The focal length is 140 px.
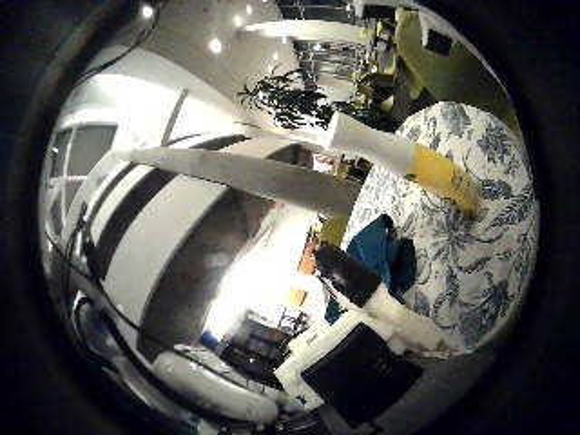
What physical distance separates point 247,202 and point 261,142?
7.118 feet

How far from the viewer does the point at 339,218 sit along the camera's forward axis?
1623 millimetres

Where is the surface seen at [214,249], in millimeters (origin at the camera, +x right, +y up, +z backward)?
(-1299, -602, -2188)

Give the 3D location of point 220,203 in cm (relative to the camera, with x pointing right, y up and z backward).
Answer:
(-109.6, 16.9, -204.6)

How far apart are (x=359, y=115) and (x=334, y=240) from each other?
4.944ft

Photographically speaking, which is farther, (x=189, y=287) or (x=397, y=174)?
(x=189, y=287)

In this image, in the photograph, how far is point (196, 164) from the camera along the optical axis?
221.9 centimetres

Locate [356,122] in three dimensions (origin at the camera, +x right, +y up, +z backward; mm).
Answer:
(74, 102, -126)

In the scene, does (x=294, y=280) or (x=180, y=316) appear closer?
(x=180, y=316)

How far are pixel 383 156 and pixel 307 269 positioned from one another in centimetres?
526.5

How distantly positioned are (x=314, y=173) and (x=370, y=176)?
4.150 ft

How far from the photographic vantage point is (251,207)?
9.896 ft

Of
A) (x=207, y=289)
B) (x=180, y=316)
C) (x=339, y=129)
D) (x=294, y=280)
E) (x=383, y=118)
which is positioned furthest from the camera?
(x=294, y=280)

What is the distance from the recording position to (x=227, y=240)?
249.3 cm

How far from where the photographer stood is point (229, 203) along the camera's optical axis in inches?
89.47

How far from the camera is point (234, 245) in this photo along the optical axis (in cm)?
278.9

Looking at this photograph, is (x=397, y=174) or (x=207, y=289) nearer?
(x=397, y=174)

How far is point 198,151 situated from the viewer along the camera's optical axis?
7.246ft

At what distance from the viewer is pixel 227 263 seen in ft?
8.871

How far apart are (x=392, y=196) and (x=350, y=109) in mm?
1547

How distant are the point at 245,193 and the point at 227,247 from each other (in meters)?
1.135

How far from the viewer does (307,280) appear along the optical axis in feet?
15.742

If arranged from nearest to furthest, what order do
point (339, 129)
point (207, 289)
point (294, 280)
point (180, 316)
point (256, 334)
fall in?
1. point (339, 129)
2. point (180, 316)
3. point (207, 289)
4. point (256, 334)
5. point (294, 280)
